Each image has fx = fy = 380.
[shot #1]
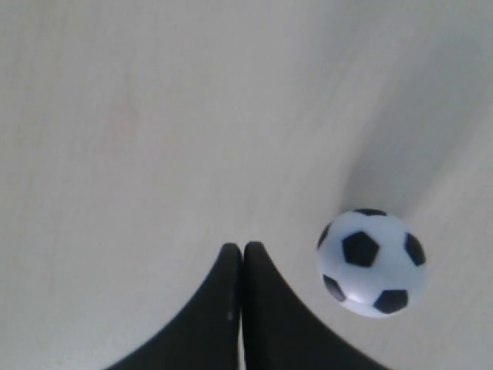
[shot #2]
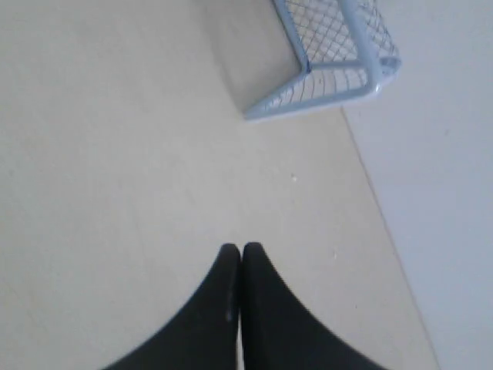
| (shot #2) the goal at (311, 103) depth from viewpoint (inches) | 9 |
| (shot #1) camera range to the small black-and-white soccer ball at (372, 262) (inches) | 4 |
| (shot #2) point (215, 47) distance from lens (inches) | 11 |
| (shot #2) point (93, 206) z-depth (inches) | 9 |
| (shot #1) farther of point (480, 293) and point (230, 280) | point (480, 293) |
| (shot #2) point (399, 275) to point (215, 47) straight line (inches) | 12 |
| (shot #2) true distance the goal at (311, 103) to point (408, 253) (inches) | 10 |
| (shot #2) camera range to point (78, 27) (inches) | 9 |
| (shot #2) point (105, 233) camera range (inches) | 9 |
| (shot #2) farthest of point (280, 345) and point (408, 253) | point (408, 253) |
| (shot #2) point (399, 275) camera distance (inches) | 16 |
